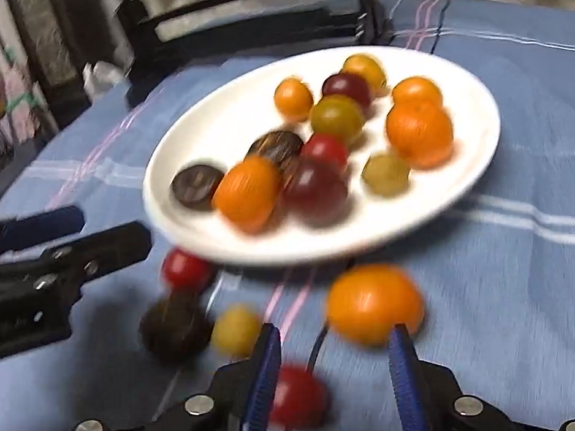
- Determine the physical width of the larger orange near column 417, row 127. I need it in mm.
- 41 millimeters
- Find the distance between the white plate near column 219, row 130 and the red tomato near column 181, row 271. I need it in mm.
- 163 millimeters
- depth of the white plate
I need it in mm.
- 314 millimeters
